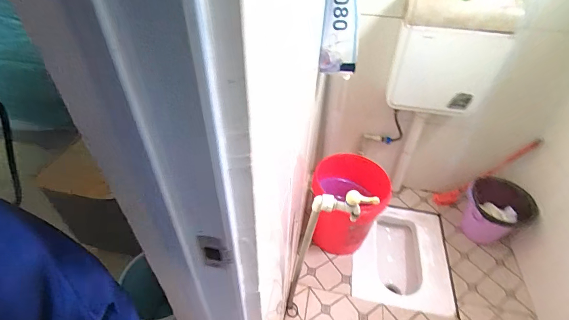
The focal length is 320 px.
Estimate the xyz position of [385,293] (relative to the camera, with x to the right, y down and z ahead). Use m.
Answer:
(0.418, 0.552, 1.307)

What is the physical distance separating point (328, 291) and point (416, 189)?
717 millimetres

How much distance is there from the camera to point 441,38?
3.332 ft

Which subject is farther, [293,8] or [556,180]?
[556,180]

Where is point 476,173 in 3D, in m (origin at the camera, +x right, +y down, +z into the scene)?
(0.937, 0.068, 1.538)

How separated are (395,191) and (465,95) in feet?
2.047

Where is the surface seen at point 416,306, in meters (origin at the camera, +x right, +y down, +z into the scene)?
(0.528, 0.586, 1.262)

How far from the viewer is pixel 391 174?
1.567m

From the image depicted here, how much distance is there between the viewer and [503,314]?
48.26 inches

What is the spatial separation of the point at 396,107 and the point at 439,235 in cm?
67.9

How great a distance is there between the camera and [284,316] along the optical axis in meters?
1.211

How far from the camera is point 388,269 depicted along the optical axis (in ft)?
4.823

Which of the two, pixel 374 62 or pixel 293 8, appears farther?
pixel 374 62

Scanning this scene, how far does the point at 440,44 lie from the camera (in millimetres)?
1033

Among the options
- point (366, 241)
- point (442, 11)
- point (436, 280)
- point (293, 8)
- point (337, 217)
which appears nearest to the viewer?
point (293, 8)

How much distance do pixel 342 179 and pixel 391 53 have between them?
0.514m

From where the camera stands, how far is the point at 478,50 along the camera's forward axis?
40.21 inches

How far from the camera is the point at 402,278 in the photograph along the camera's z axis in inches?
56.38

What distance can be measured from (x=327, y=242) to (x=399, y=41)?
82.1 centimetres

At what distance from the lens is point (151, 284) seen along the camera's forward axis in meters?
1.079

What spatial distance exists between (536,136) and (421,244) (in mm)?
672

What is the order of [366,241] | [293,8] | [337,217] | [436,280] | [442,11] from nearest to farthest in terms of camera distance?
[293,8]
[442,11]
[337,217]
[436,280]
[366,241]

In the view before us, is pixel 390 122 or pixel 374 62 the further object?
pixel 390 122
